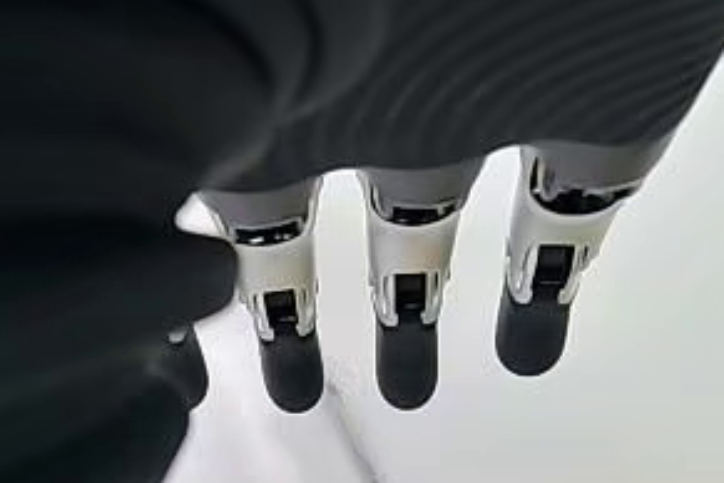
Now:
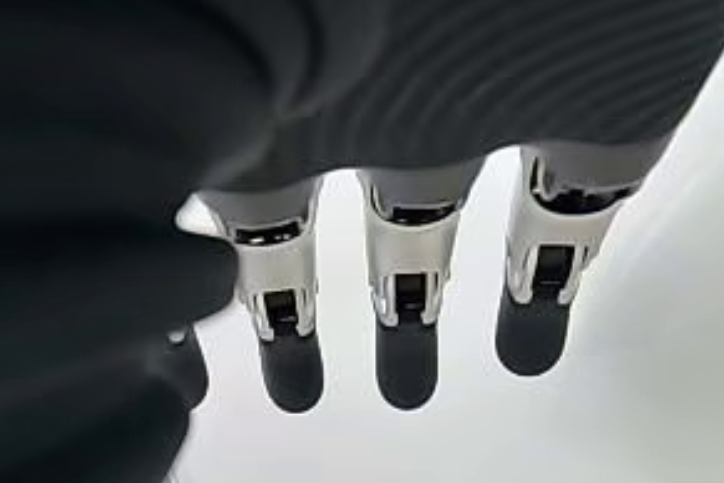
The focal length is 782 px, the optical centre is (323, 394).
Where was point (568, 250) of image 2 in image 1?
on the gripper
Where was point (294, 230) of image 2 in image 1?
on the gripper
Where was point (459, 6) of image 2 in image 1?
on the gripper
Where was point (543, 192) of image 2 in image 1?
on the gripper
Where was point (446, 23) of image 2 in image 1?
on the gripper
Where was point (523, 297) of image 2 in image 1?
on the gripper
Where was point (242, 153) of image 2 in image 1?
on the gripper
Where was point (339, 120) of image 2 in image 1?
on the gripper
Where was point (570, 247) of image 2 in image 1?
on the gripper
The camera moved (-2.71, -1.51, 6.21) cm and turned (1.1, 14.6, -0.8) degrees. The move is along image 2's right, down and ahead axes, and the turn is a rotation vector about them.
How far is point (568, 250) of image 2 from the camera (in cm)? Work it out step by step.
In image 1: it moves with the camera, so can't triangulate
Estimated depth ≈ 14.9 cm
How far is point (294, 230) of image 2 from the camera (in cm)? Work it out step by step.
In image 1: it moves with the camera, so can't triangulate
Estimated depth ≈ 13.7 cm
